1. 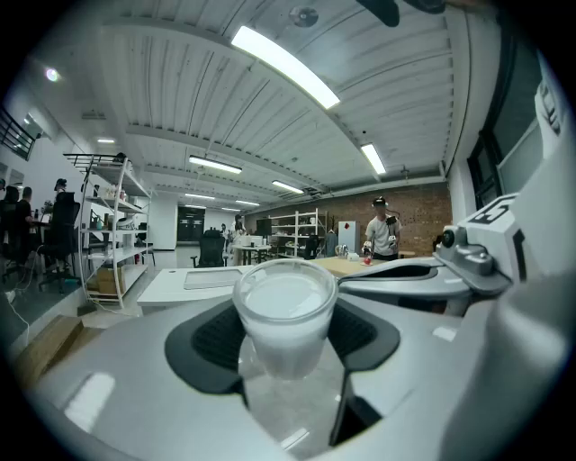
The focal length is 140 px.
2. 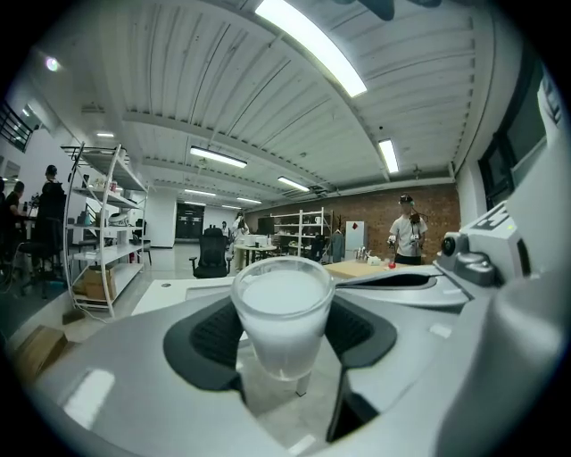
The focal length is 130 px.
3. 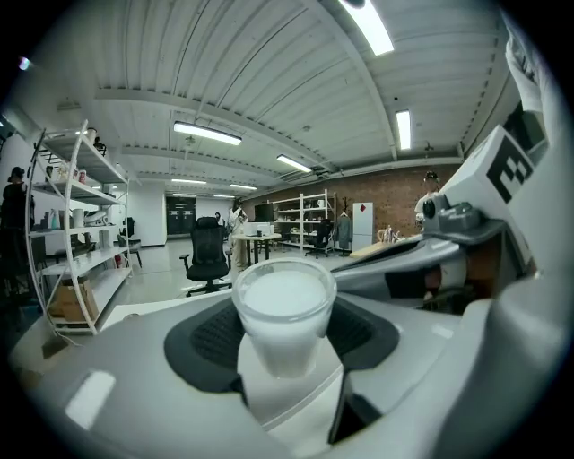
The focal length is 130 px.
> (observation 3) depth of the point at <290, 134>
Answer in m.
1.85 meters
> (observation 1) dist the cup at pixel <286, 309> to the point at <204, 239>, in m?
2.00 meters
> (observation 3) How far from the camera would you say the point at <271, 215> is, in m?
3.36 meters
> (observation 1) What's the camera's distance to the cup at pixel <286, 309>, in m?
0.07 meters
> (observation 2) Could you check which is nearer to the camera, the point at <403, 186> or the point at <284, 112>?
The point at <284, 112>
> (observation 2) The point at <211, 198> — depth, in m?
3.90 meters
